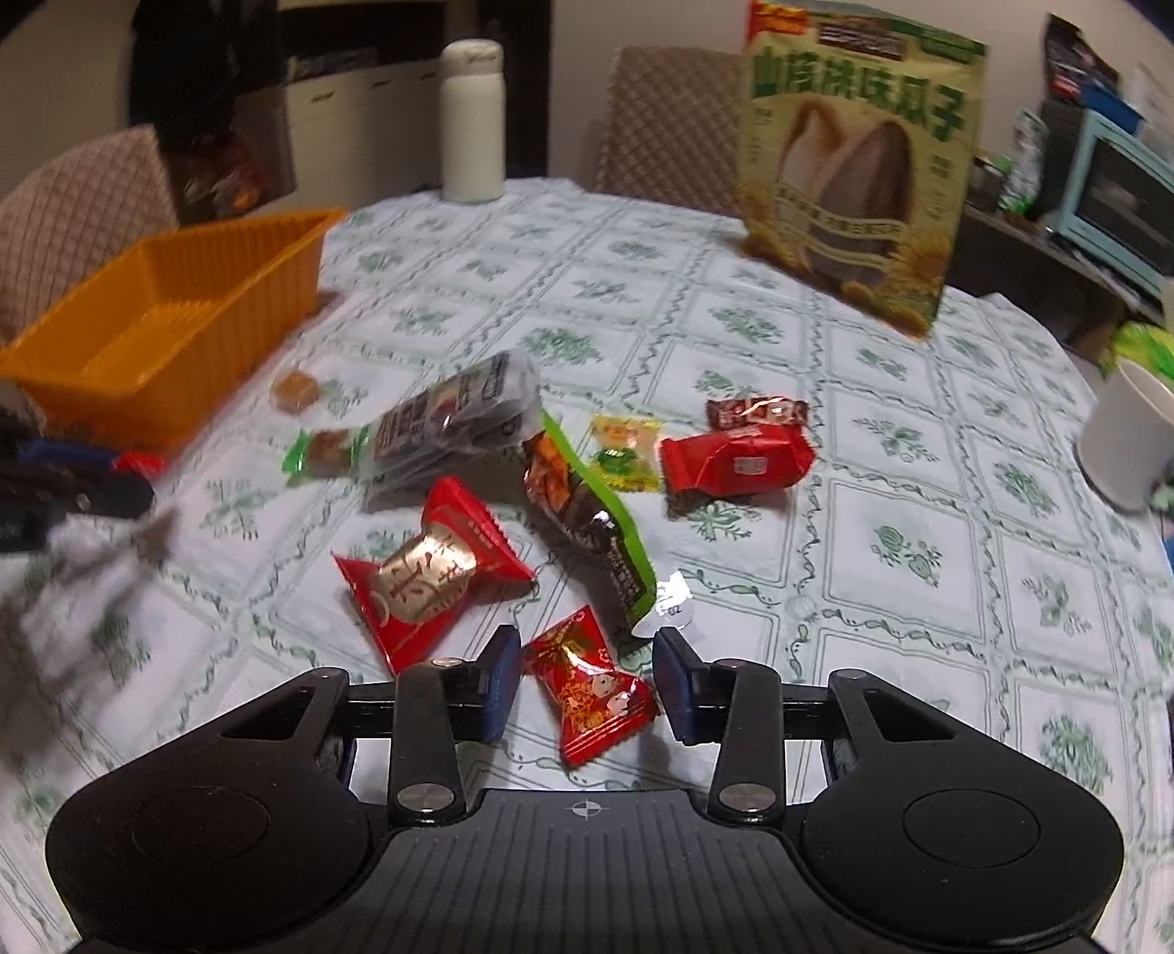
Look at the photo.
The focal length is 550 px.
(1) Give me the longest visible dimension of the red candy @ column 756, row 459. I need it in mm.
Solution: 65 millimeters
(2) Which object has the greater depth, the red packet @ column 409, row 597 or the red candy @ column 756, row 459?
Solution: the red candy
